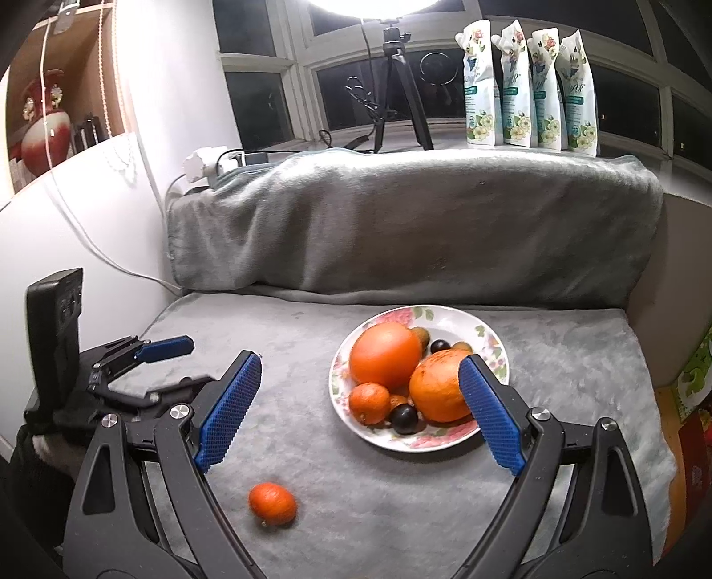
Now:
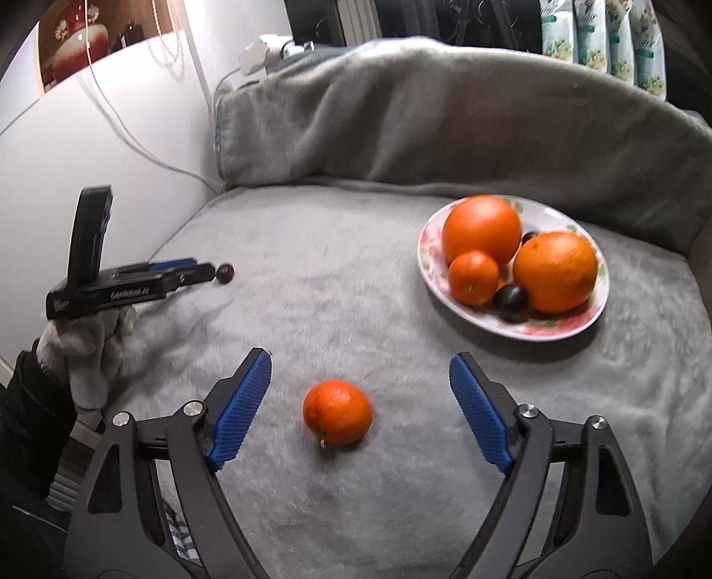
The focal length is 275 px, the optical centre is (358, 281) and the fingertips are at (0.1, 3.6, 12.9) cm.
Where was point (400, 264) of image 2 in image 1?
[322, 381]
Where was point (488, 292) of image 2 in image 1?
[381, 415]
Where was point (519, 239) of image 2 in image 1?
[424, 351]
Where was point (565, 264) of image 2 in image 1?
[445, 391]
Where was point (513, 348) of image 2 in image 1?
[407, 455]
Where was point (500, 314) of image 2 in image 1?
[394, 429]
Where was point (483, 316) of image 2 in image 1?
[379, 432]
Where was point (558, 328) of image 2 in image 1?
[446, 437]
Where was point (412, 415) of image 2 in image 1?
[328, 505]
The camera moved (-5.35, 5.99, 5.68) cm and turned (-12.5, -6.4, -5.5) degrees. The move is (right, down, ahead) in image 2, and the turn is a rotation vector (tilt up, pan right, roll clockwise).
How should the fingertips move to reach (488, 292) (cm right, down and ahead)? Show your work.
Same point in image 1: (381, 415)
Lens distortion: too large to triangulate
Estimated depth ≈ 16.9 cm
Right of the camera ≈ 8.7 cm
Down from the camera ≈ 0.8 cm
Offset = (right, down, depth) − fingertips = (8.7, 0.8, 16.9) − (0.1, 3.6, 12.9) = (8.6, -2.8, 4.0) cm
Between the fingers? no
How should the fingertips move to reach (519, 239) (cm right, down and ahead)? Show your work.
Same point in image 1: (424, 351)
Lens distortion: too large to triangulate
Estimated depth ≈ 19.6 cm
Right of the camera ≈ 13.3 cm
Down from the camera ≈ -3.5 cm
Offset = (right, down, depth) − fingertips = (13.3, -3.5, 19.6) − (0.1, 3.6, 12.9) = (13.2, -7.1, 6.7) cm
Between the fingers? no
